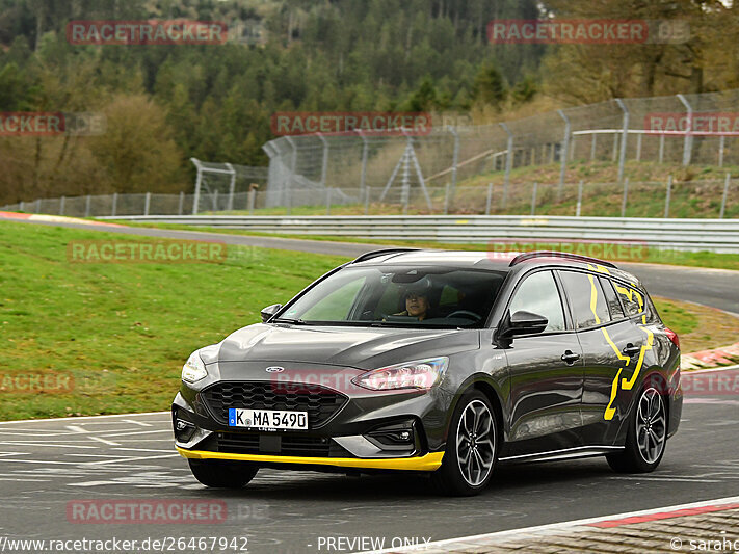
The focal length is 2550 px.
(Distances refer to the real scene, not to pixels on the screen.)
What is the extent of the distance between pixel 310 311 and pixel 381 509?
3578 millimetres

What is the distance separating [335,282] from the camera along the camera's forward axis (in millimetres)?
18391

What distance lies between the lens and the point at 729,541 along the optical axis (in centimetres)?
1219

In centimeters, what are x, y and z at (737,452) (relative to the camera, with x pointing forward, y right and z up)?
(2067, 299, -143)

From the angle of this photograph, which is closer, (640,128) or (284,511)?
(284,511)

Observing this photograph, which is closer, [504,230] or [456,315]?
[456,315]

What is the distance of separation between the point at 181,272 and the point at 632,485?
31.0m

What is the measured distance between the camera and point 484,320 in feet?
54.9

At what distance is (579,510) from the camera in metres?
14.9

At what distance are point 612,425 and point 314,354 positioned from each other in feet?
13.0

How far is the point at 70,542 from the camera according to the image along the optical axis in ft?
40.5

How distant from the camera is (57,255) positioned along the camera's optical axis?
48.3 metres

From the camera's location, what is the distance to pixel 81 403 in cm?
2760

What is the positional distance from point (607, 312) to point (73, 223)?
186 ft

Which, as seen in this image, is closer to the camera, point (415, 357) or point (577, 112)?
point (415, 357)

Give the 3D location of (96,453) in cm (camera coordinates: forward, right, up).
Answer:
(2027, -217, -141)

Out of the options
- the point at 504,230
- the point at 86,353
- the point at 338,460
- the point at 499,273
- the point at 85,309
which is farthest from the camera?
the point at 504,230

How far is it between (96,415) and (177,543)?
47.4 feet

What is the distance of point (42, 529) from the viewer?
13.0m

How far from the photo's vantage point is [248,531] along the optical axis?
1295cm

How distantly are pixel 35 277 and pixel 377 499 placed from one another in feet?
90.8

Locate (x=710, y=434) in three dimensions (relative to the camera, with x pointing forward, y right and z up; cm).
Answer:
(2312, 309, -143)

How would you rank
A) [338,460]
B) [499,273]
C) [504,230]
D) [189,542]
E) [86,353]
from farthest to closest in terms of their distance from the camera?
[504,230] → [86,353] → [499,273] → [338,460] → [189,542]
